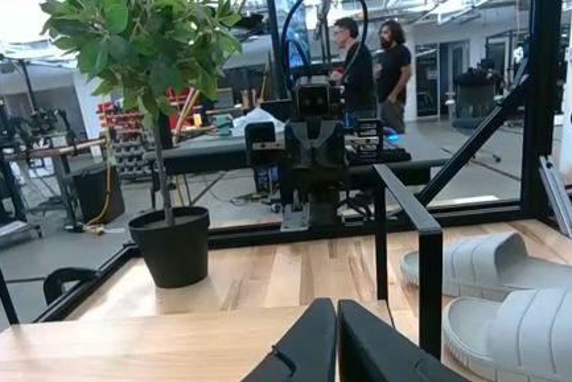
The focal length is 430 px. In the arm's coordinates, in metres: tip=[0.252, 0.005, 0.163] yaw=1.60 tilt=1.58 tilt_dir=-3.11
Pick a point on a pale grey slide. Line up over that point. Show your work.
Pale grey slide: at (490, 266)
Going straight down, the gripper lands: below the image
Offset right in the image ~ 0.186 m
Offset up in the image ~ 0.334 m
Image right, in the arm's axes = (cos(yaw), sin(yaw)) = (cos(1.60), sin(1.60)) = (-0.029, 1.000)
Image up, in the arm's axes = (-sin(yaw), cos(yaw)) = (-1.000, -0.029)
Move = offset right * image right + offset up * image up = 0.186 * (-0.029, 1.000) + 0.334 * (-1.000, -0.029) = (-0.339, 0.176) m
Goal = tip + move = (0.252, 0.005) + (-0.339, 0.176) = (-0.087, 0.181) m
Distance to move = sqrt((-0.339)**2 + 0.176**2) = 0.382 m
Lined up before moving (within 0.02 m)? 0.382 >= 0.02, so no
